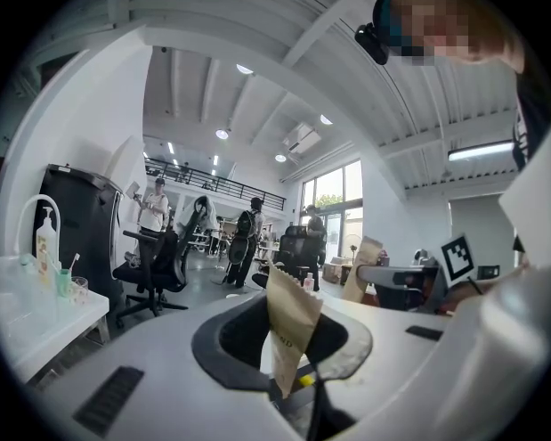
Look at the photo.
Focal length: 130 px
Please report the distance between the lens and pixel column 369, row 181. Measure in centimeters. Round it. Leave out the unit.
353
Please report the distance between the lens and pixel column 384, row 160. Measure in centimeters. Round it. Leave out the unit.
171
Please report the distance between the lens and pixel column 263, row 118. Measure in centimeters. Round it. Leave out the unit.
477
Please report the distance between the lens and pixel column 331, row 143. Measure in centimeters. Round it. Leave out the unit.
475
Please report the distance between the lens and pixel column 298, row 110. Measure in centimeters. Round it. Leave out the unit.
408
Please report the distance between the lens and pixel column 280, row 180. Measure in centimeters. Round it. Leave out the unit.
690
